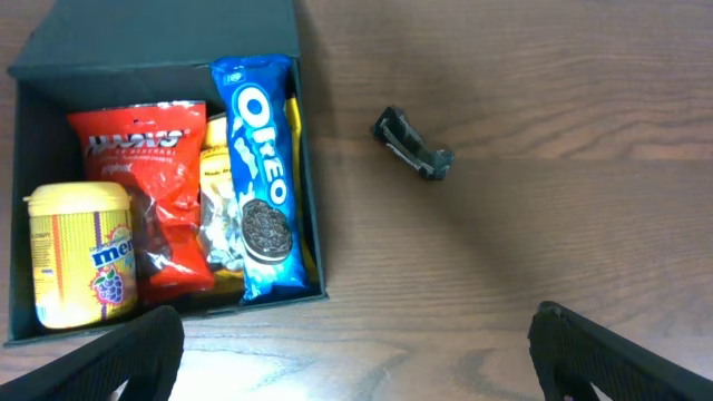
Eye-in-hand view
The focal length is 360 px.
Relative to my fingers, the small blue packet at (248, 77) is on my left.
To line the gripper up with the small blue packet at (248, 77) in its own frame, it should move 75mm left and 43mm up.
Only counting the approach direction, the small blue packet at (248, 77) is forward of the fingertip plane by 196mm.
